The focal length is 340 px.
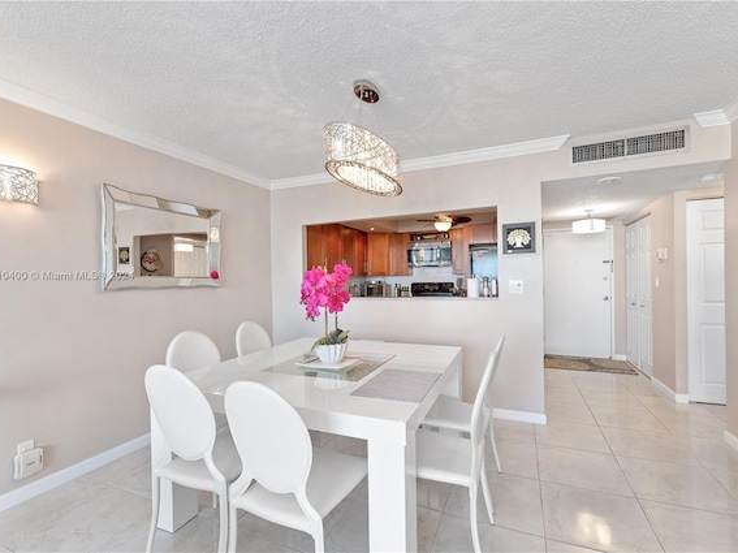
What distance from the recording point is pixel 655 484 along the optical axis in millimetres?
1944

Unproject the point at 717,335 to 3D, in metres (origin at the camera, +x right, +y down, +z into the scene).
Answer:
(3.34, 0.56, 3.11)

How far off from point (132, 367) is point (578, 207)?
4.71 meters

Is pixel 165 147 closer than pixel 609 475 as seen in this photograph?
No

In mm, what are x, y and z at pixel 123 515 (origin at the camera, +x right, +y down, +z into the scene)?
(-1309, 1279, 1884)

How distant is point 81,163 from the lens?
2362 mm

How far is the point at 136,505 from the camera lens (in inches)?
77.5

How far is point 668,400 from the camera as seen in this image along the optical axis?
3299mm

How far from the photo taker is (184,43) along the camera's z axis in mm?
1685

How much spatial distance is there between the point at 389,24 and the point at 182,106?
151cm

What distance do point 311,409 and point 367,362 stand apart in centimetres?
77

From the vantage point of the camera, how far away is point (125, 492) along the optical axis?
2097mm

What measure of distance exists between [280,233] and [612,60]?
3.30 metres

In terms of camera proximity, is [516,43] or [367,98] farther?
[367,98]

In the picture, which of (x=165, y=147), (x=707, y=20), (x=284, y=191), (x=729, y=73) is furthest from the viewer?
(x=284, y=191)

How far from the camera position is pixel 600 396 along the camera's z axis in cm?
344

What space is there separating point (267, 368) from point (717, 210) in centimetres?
425

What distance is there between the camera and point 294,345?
270 cm

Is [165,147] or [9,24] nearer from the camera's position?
[9,24]

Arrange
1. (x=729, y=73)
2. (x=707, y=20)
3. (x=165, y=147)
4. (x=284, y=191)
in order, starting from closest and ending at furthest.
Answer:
(x=707, y=20) < (x=729, y=73) < (x=165, y=147) < (x=284, y=191)

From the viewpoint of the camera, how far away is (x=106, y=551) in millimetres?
1635

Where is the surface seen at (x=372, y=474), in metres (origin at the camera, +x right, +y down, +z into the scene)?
(0.02, 0.72, 1.25)

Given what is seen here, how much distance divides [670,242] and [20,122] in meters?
5.29
